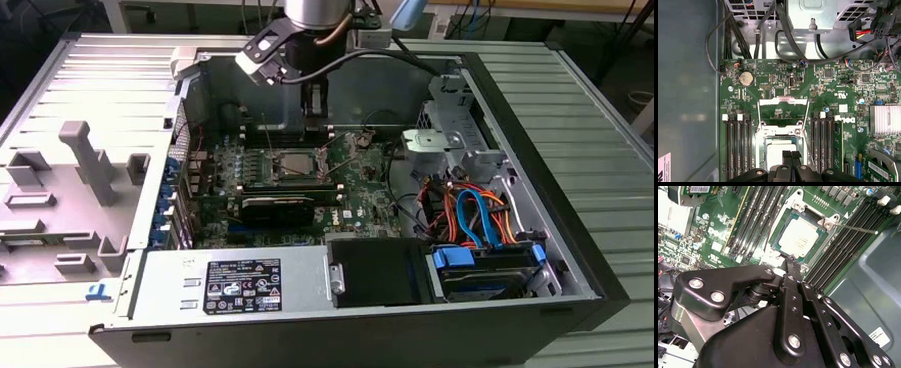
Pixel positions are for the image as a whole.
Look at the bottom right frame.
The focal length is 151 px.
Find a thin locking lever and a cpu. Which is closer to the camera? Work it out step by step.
Thin locking lever: at (855, 228), depth ≈ 15.2 cm
Cpu: at (799, 238), depth ≈ 19.9 cm
Comparison: 15.2 < 19.9
Closer to the camera: thin locking lever
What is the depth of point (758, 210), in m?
0.188
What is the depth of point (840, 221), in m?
0.193
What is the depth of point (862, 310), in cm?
16.9
